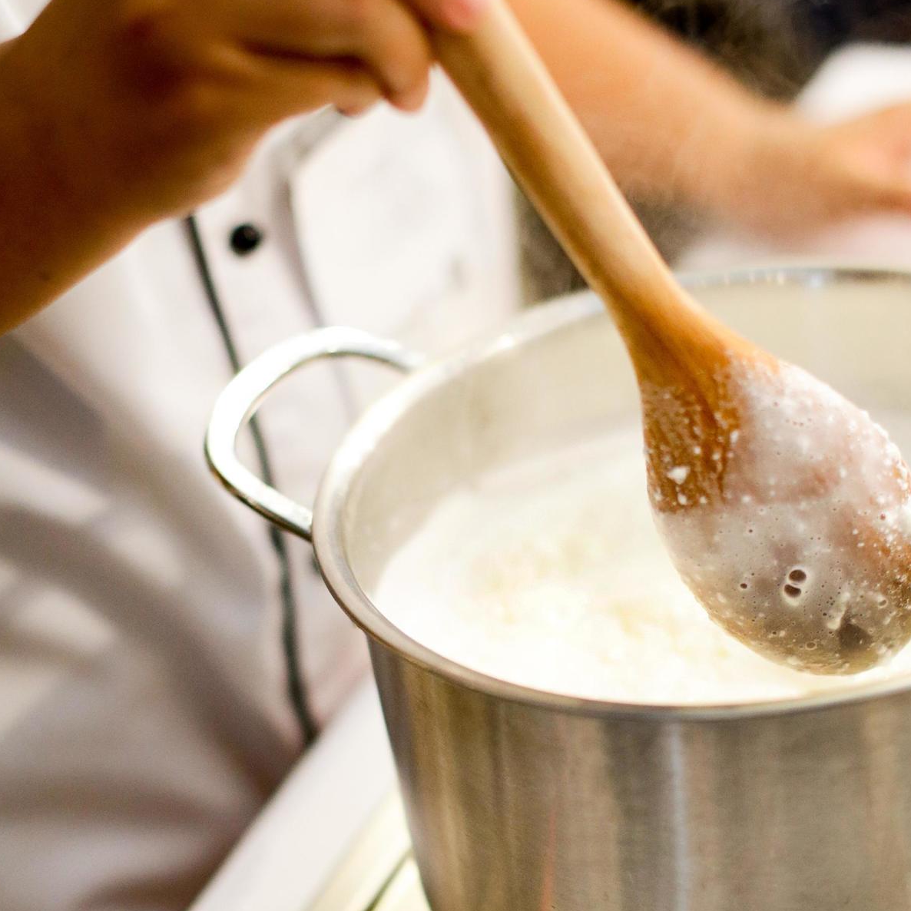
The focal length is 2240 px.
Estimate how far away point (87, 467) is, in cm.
71.1
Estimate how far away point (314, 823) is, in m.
0.670
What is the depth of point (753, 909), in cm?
49.7
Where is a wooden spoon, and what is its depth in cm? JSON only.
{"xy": [720, 408], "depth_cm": 57.0}
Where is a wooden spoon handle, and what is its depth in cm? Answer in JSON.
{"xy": [567, 177], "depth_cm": 55.6}
